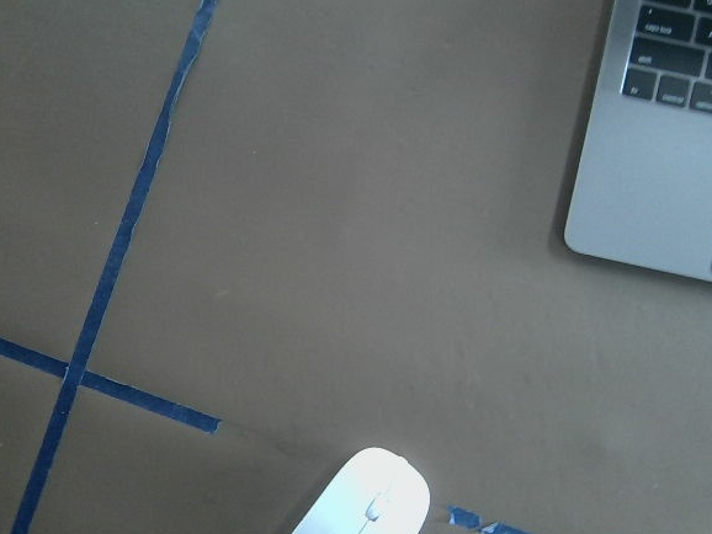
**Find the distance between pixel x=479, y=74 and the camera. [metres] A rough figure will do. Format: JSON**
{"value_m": 0.33}

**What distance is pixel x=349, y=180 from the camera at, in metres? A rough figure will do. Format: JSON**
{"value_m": 0.34}

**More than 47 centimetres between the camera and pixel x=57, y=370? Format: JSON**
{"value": false}

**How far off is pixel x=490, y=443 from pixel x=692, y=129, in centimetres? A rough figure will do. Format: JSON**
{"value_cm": 22}

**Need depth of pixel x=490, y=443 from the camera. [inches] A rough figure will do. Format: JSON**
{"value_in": 13}

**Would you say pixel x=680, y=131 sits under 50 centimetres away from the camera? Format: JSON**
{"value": true}

